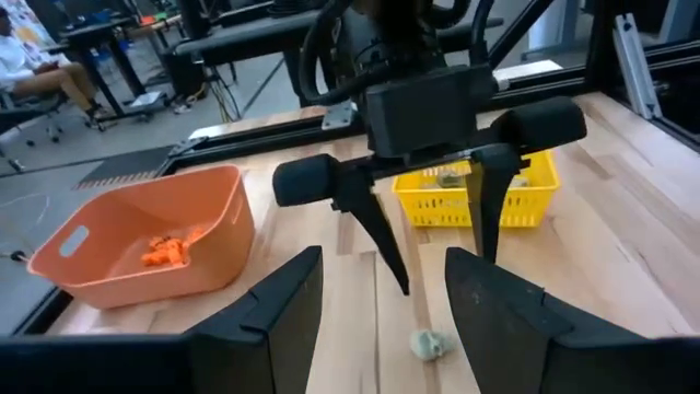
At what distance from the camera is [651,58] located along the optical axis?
1.820 feet

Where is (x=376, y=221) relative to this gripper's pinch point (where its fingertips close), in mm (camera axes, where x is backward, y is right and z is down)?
(-115, 5, -6)

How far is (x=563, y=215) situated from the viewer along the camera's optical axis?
1.163 feet

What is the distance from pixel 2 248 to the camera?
2255 mm

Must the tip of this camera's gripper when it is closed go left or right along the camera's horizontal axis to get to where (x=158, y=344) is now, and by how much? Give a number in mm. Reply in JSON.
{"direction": "left", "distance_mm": 30}

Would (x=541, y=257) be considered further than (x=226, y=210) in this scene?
No

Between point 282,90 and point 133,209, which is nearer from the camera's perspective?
point 133,209

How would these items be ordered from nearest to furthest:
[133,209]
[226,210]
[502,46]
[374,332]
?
[374,332]
[226,210]
[133,209]
[502,46]

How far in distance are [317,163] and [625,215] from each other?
0.310 metres

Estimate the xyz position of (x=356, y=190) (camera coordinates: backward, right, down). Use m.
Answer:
(-0.221, 0.002, -0.006)

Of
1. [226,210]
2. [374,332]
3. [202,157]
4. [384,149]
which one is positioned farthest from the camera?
[202,157]

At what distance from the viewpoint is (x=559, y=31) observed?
9.521 ft

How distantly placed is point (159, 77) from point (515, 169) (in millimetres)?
5110

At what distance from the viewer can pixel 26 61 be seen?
3322 mm

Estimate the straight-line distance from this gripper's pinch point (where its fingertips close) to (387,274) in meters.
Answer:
0.238

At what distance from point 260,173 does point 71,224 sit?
0.812 feet

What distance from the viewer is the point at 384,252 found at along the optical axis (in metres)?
0.231

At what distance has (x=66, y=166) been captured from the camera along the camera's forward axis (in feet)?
10.535

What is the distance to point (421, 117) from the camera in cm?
16.2

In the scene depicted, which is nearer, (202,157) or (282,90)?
(202,157)

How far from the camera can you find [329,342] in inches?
11.65

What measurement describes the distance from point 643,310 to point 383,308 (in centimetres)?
19.7

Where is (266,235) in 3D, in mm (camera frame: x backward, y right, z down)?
(-431, -106, 43)

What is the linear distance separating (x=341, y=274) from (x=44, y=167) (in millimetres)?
4156

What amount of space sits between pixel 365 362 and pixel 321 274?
0.684 ft

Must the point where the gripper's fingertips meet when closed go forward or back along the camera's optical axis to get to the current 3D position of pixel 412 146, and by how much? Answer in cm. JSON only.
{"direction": "forward", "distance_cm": 5.6}

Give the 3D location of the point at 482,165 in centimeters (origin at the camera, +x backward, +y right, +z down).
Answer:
(-21.0, 7.7, -2.0)
